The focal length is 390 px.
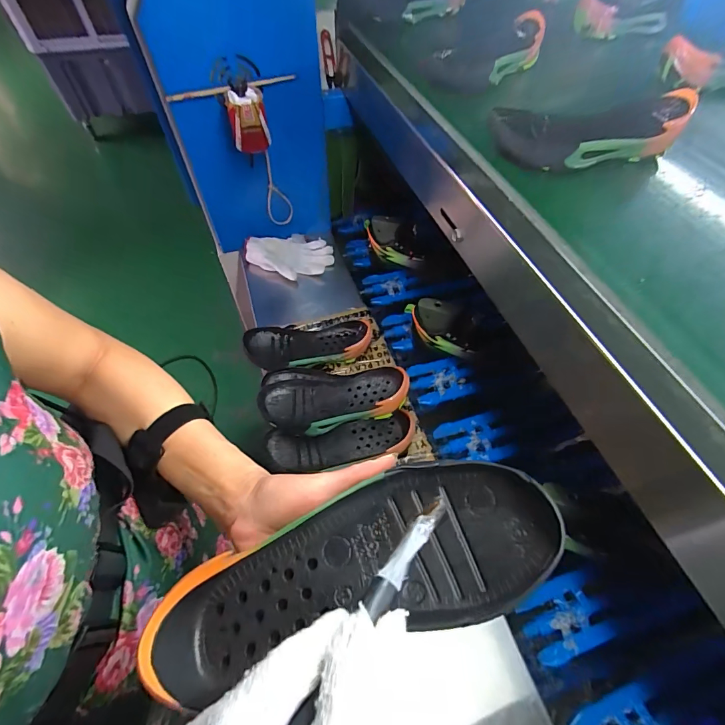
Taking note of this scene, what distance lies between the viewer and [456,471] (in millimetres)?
253

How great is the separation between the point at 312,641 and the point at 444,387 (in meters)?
0.624

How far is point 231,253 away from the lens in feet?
3.136

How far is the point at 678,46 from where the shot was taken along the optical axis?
22.02 inches

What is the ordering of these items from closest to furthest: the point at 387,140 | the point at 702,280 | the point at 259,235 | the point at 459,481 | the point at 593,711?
the point at 459,481, the point at 702,280, the point at 593,711, the point at 387,140, the point at 259,235

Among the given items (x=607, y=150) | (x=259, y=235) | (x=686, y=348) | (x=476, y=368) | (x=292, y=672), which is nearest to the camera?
(x=292, y=672)

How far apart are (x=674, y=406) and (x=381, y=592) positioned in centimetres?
24.6

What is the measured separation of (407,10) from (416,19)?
0.142 feet

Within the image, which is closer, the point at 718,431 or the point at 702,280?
the point at 718,431

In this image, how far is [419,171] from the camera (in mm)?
649

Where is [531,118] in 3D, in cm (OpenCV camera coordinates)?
(21.9, -31.6, 49.8)

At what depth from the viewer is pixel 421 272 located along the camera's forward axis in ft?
2.970

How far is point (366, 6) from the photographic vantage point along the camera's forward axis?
2.337 ft

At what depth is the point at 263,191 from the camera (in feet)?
2.791

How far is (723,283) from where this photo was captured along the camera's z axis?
0.352 metres

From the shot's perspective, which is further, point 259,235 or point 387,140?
point 259,235

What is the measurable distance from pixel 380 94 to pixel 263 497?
0.616 metres

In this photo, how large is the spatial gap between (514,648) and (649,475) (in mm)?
316

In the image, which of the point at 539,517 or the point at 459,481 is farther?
the point at 459,481

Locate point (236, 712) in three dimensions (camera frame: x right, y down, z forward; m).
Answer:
(-0.052, 0.144, 0.158)

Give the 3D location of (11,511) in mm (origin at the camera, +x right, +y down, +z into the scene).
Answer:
(-166, 71, 182)

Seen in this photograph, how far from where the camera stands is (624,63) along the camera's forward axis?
30.89 inches

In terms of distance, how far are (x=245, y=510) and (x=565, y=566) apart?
1.735 feet
